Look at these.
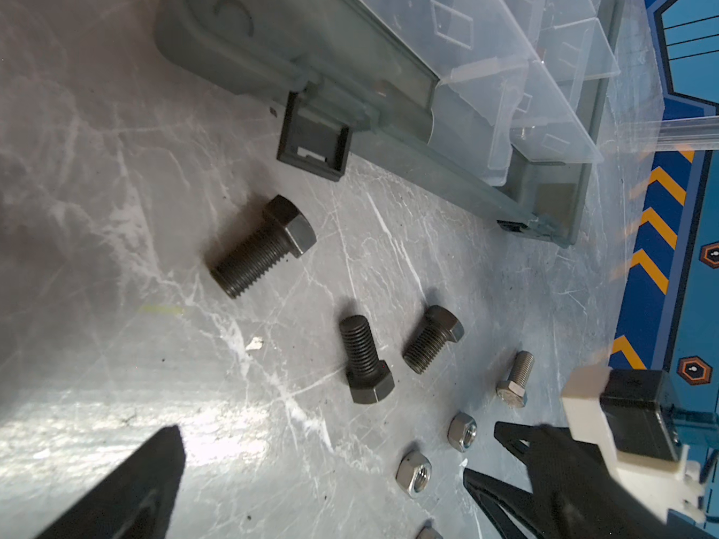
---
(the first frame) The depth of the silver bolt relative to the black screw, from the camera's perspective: farther.
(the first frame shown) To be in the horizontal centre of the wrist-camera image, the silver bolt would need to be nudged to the left.
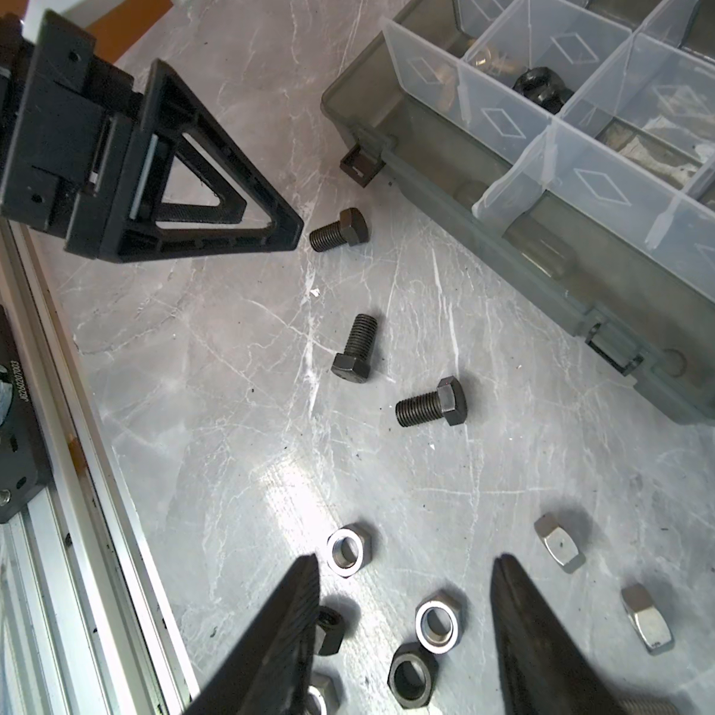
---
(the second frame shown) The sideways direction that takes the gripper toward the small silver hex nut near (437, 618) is right.
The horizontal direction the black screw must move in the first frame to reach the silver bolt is right.
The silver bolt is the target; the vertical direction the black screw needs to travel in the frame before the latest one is down.
